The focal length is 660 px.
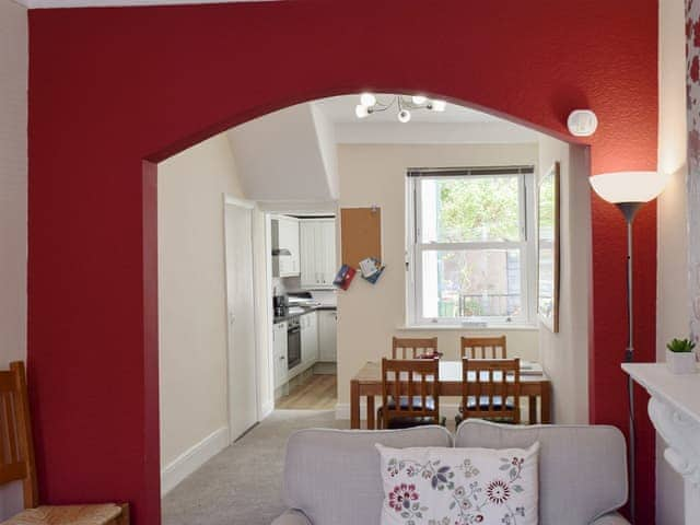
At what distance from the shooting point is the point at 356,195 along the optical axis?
6.13 metres

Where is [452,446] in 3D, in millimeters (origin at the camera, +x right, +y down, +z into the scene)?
(374, 674, 2432)

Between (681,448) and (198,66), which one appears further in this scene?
(198,66)

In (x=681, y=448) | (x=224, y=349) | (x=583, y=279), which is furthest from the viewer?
(x=224, y=349)

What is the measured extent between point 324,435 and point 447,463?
0.47 m

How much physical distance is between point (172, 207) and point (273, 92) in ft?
6.12

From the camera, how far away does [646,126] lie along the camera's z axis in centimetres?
266

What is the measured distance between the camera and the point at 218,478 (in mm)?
4570

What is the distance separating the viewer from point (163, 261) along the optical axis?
4.29 m

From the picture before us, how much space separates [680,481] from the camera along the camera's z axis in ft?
7.73

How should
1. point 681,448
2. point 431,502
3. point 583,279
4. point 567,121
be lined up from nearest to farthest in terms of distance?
point 681,448
point 431,502
point 567,121
point 583,279

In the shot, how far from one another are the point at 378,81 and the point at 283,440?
359 centimetres

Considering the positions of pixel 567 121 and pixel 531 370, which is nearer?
pixel 567 121

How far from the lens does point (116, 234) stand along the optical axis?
288 cm

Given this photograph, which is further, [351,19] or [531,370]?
[531,370]

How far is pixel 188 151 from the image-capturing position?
473 centimetres

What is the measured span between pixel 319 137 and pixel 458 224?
1.57 metres

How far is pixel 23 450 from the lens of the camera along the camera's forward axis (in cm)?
277

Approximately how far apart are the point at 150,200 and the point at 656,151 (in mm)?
2131

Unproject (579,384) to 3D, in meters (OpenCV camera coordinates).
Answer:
(1.15, 0.61, 3.33)

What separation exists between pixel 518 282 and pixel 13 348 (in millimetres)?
4401

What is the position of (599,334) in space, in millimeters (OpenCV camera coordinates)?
(1014, 291, 2697)

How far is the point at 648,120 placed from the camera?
2660mm
